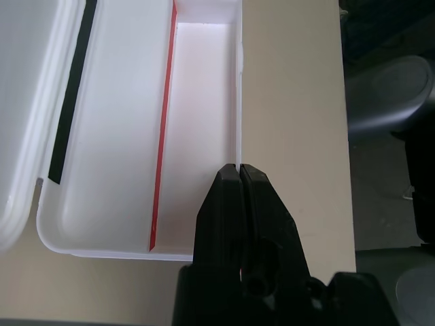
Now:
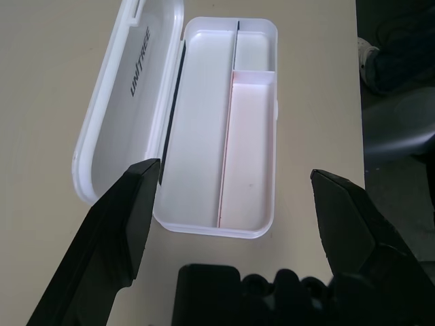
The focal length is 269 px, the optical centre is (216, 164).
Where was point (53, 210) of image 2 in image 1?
out of view
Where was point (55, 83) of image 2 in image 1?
out of view
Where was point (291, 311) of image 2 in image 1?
on the gripper
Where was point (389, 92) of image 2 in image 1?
[359, 60]
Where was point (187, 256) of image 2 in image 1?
[106, 294]
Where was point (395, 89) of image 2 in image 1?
[365, 57]
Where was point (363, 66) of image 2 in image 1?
hidden
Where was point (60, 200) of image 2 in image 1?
out of view
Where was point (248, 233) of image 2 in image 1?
hidden
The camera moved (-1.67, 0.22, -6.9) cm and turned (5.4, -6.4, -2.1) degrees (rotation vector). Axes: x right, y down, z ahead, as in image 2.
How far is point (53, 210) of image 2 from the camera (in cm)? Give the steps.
Same point in image 1: out of view, so can't triangulate
Estimated depth ≈ 19.9 cm
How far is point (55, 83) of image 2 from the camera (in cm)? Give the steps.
Same point in image 1: out of view, so can't triangulate
Estimated depth ≈ 24.7 cm
